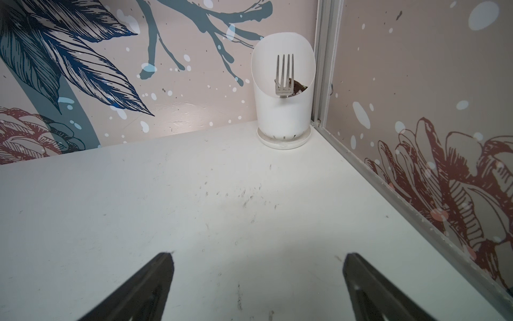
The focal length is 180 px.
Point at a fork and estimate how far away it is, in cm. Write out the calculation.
Pixel: (284, 88)
Edges: (284, 54), (284, 97)
Apparent size = 97 − 54 = 43 px
Real size ≈ 7.0 cm
Distance = focal length × real size ÷ apparent size = 180 × 7.0 ÷ 43 = 29.3 cm
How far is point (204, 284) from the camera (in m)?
0.187
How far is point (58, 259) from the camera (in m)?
0.214
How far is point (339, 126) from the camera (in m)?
0.436
